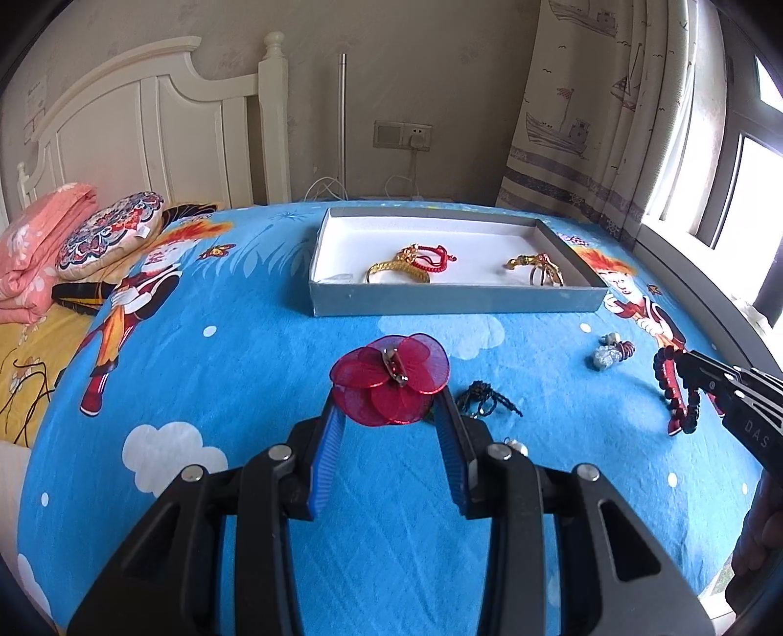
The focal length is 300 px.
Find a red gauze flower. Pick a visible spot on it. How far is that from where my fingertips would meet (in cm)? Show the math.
Where the fingertips would meet: at (389, 400), depth ≈ 13.1 cm
Red gauze flower: at (387, 380), depth ≈ 10.8 cm
Ahead = object depth − fingertip depth = 10.8 − 13.1 = -2.3 cm
Right of the fingertips ≈ -0.1 cm
Down from the fingertips ≈ -1.4 cm
Straight-line distance = √(ahead² + right² + down²) = √((-2.3)² + (-0.1)² + (-1.4)²) = 2.7 cm
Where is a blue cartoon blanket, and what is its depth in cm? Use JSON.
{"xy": [208, 354], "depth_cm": 20.3}
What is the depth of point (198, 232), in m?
0.35
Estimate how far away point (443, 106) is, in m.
0.73
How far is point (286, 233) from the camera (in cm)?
34.4
